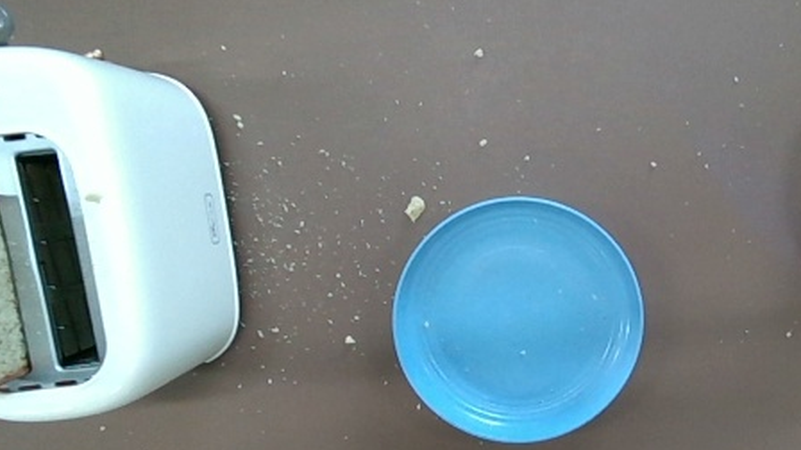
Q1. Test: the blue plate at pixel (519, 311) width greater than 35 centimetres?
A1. No

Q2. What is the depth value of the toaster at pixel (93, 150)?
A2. Along the camera's viewing axis, the toaster at pixel (93, 150) is 39.3 centimetres out.

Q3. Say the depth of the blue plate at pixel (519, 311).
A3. Measured from the camera, the blue plate at pixel (519, 311) is 56.3 centimetres away.

